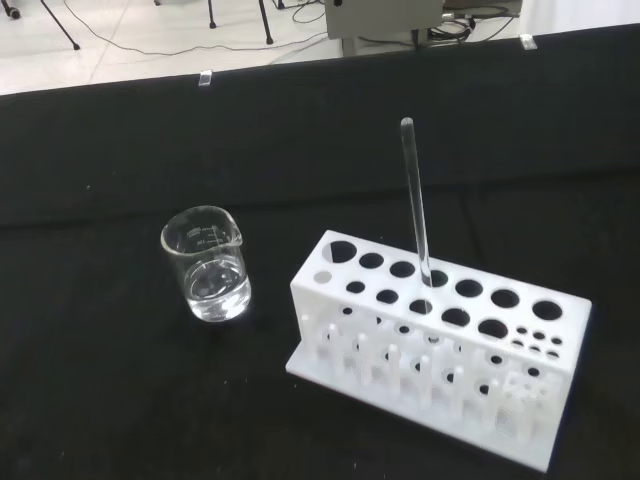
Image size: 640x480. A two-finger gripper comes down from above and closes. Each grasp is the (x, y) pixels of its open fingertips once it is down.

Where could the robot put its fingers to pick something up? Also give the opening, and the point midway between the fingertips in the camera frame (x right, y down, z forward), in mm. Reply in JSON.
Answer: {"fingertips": [[158, 267], [249, 236]], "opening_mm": 90, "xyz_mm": [-113, 10, 584]}

